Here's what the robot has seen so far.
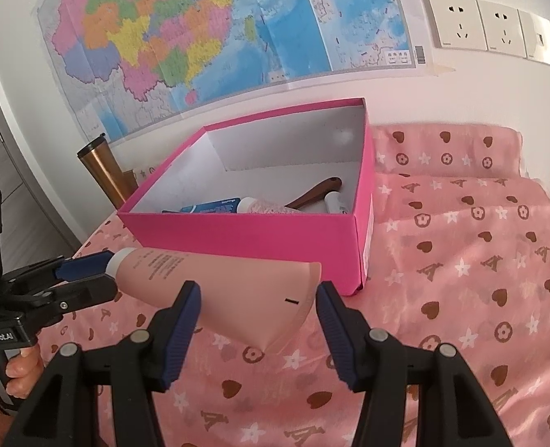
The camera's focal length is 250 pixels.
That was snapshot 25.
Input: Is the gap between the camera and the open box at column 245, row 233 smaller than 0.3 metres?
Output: yep
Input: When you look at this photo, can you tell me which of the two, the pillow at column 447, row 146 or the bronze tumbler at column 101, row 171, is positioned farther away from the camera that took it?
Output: the bronze tumbler
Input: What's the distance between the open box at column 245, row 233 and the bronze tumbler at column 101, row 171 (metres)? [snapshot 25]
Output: 0.483 metres
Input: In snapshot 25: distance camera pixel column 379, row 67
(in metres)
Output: 0.300 metres
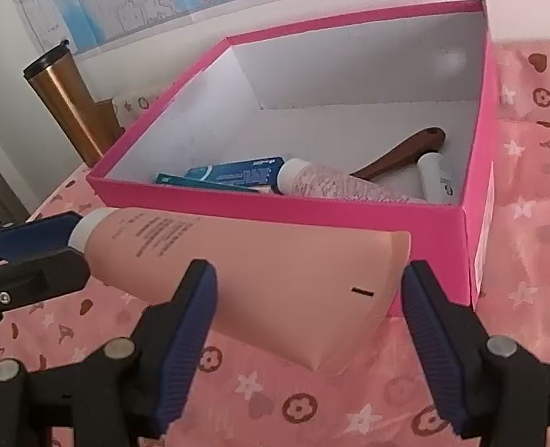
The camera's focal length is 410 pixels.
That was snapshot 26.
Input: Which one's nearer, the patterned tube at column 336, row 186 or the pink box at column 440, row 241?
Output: the pink box
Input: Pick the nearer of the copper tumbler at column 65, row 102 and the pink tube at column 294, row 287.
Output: the pink tube
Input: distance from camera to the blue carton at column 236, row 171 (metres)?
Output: 0.372 metres
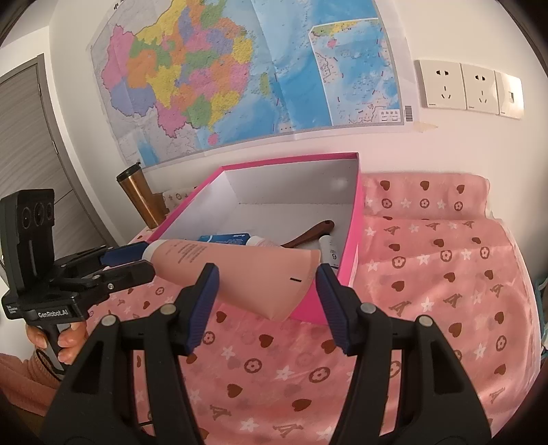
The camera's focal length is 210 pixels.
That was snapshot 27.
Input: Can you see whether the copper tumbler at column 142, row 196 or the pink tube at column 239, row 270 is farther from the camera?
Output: the copper tumbler
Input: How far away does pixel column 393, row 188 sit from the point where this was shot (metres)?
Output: 0.325 metres
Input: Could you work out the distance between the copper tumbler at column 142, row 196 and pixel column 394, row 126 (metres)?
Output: 0.632 metres
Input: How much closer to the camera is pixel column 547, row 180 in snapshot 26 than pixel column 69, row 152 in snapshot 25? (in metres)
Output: 0.473 metres
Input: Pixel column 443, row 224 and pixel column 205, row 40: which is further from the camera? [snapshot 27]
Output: pixel column 205, row 40
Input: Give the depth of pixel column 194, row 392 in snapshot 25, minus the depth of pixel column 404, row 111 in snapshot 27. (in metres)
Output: -0.077 metres
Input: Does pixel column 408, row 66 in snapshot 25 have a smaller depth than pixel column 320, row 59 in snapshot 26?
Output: yep
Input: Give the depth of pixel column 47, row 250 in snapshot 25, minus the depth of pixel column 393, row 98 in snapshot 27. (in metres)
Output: 0.743 metres
